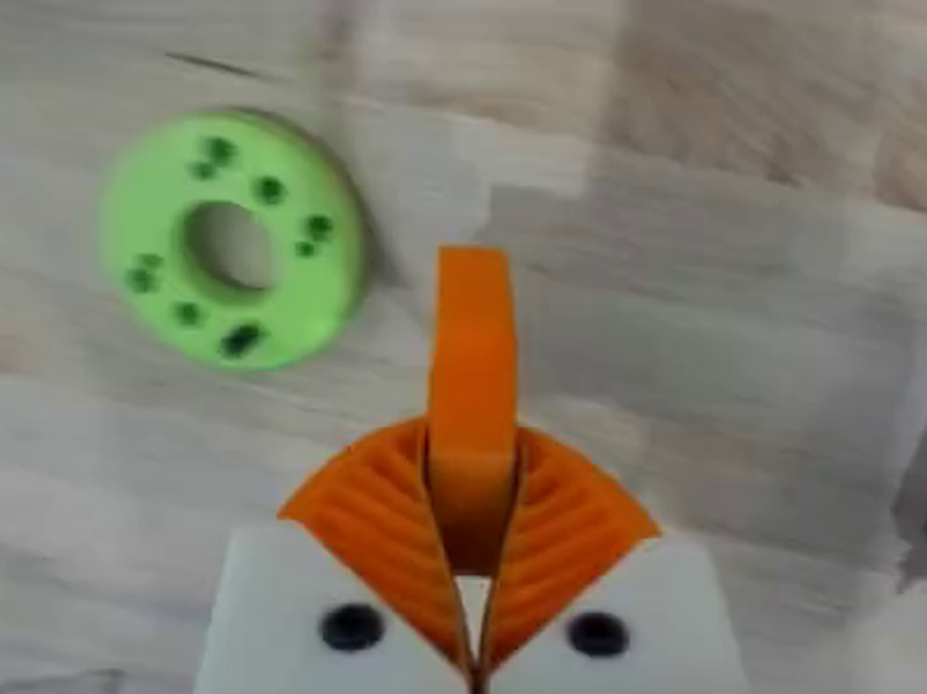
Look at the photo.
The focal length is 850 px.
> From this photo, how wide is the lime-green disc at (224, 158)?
I'd estimate 9.0 cm.
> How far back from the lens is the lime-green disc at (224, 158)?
The depth is 27.7 cm.
